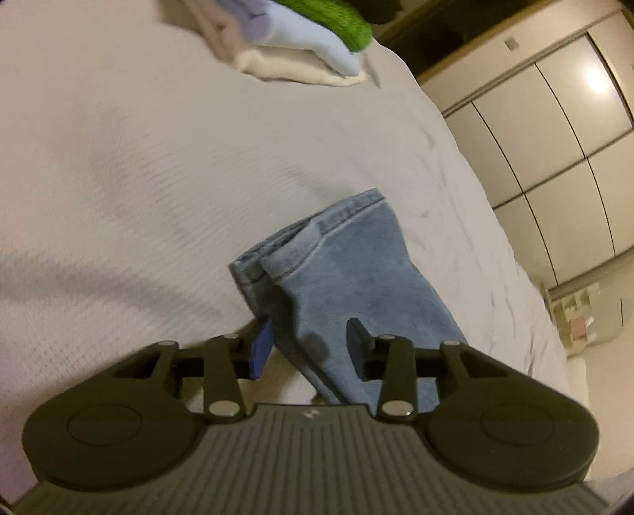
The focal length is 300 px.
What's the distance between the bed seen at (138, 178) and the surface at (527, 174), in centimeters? 280.4 centimeters
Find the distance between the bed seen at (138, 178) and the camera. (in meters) 0.136 meters
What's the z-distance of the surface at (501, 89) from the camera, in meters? 1.785 meters
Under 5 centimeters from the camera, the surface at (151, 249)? no
